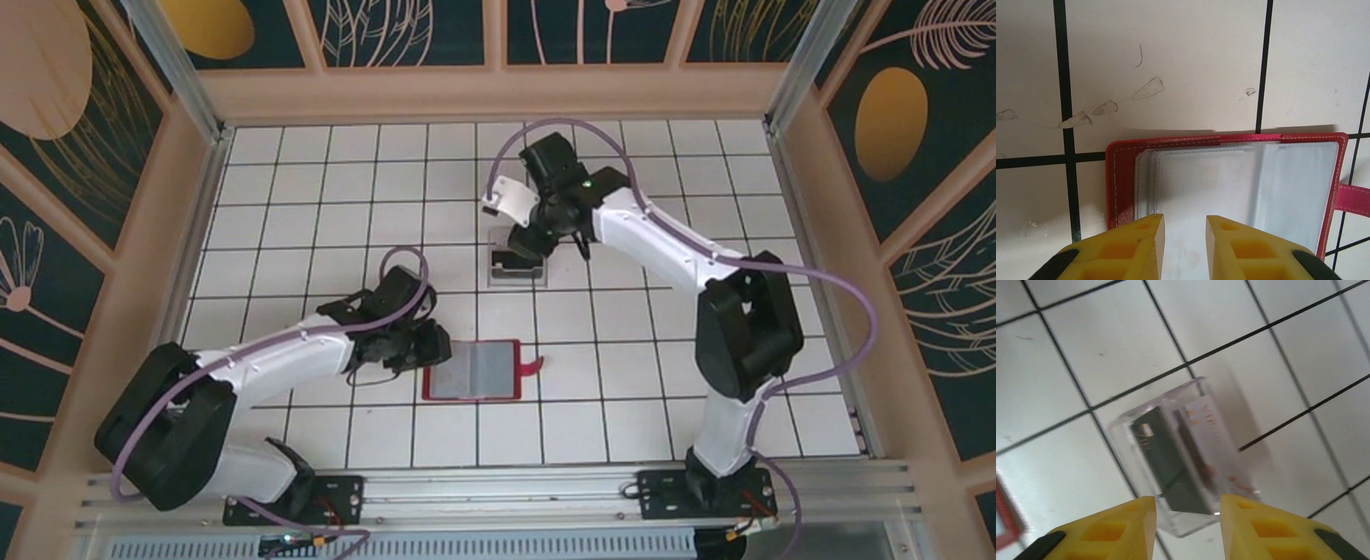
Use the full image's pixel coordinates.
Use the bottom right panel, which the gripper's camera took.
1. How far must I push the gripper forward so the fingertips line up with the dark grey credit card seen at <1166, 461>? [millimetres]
Still 82 mm.
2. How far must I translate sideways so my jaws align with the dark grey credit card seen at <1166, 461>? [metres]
0.015 m to the left, more or less.
